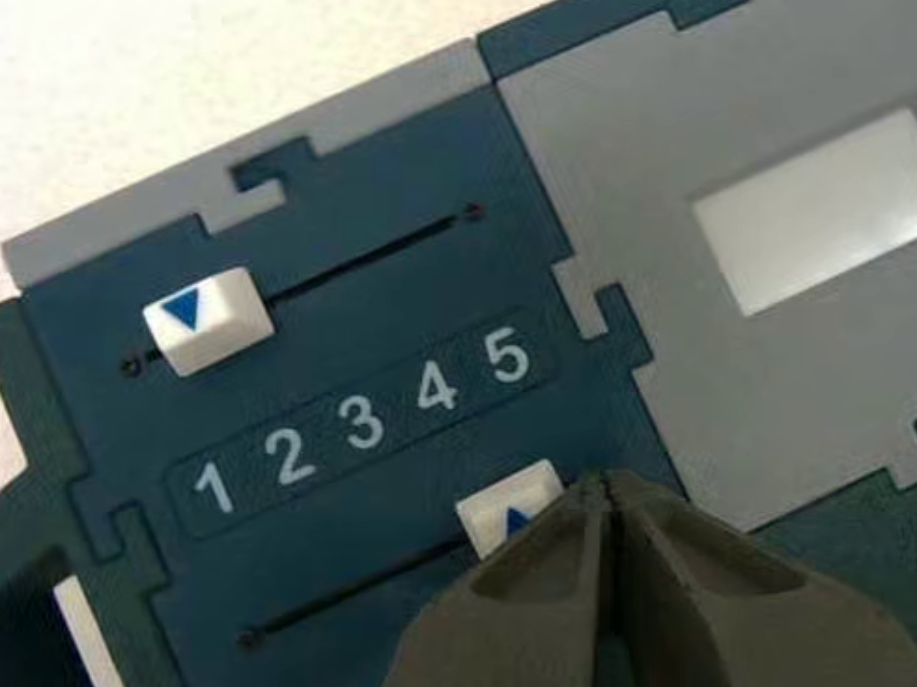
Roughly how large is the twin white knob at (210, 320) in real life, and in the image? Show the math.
Physical size ≈ 1.9 cm
Edges: (158, 345), (260, 298)
Apparent size = √((260 − 158)² + (345 − 298)²) = 112 px
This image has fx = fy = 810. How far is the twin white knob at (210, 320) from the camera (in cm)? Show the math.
Distance = focal length × physical size / apparent size = 810 × 1.9 / 112 = 13.7 cm
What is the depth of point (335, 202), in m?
0.153
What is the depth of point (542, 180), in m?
0.155
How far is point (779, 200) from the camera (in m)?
0.157
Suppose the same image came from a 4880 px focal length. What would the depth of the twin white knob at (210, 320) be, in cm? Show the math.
Distance = focal length × physical size / apparent size = 4880 × 1.9 / 112 = 82.8 cm
